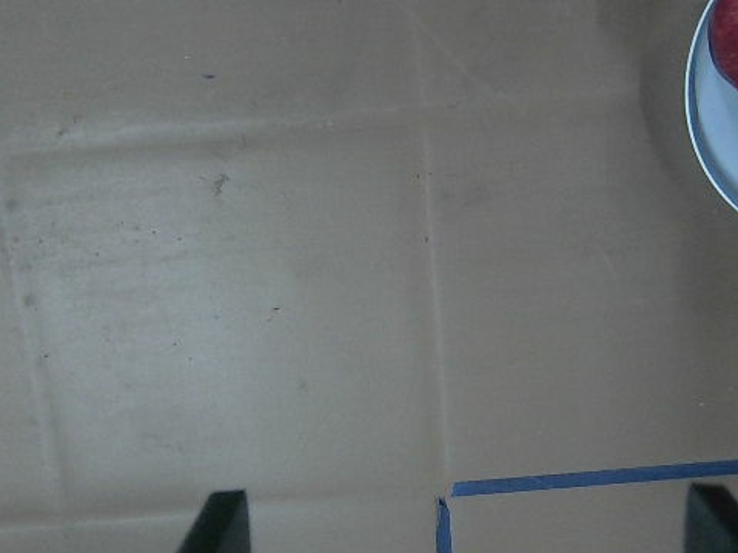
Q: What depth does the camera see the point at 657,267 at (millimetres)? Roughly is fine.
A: 422 mm
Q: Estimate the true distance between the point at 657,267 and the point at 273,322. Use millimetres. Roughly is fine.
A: 234 mm
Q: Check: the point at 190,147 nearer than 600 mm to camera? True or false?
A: True
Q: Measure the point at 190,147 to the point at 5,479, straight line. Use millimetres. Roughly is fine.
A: 244 mm
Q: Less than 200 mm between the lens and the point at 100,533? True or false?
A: False
